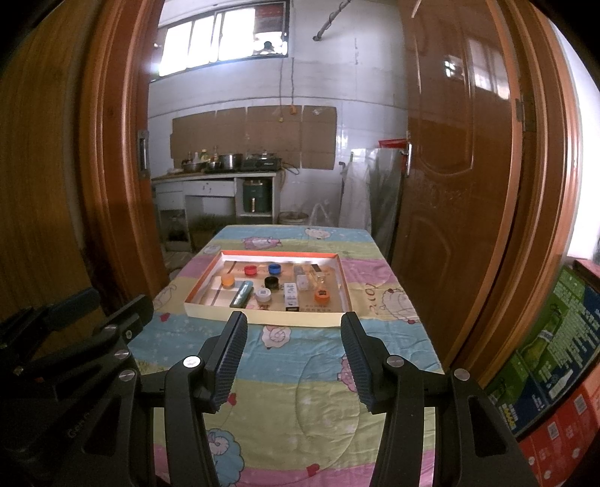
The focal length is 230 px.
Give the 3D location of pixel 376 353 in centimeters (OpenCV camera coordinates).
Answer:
(3.3, 3.9, 8.4)

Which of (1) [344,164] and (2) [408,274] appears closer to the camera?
(2) [408,274]

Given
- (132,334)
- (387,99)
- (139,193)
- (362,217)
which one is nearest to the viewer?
(132,334)

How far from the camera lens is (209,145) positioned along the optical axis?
6.896 ft

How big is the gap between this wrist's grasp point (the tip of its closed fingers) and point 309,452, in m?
0.187

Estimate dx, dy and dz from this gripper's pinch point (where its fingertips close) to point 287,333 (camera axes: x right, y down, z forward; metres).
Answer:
(-0.015, 0.089, 0.233)

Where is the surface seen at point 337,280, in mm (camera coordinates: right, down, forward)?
(91, 54, 506)

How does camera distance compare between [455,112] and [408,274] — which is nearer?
[455,112]

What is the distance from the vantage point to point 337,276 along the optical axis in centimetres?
51.7

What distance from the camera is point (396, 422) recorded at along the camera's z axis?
0.163 ft

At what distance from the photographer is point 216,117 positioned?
198.0cm

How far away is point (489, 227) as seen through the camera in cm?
44.4

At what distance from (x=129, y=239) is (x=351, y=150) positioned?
7.138 ft

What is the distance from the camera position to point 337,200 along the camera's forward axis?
2272mm

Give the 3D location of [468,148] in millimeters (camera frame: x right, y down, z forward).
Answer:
(527, -331, 505)

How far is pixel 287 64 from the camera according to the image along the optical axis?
1.728 m

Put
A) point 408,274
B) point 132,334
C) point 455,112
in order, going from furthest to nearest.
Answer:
point 408,274
point 455,112
point 132,334

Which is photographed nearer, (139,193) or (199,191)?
(139,193)

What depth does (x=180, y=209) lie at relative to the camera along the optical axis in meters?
1.920

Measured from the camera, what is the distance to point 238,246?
67.4 cm

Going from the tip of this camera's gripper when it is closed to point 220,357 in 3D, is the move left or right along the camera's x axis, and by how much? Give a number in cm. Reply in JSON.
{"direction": "left", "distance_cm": 3.0}

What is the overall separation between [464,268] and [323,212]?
1101 mm

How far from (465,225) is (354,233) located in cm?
38.9

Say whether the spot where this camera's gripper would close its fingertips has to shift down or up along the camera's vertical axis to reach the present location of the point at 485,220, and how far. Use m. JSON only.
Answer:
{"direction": "up", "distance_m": 0.133}

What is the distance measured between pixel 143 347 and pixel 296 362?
0.253 meters

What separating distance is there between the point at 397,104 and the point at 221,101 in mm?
1802

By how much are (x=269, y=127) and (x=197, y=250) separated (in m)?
1.395
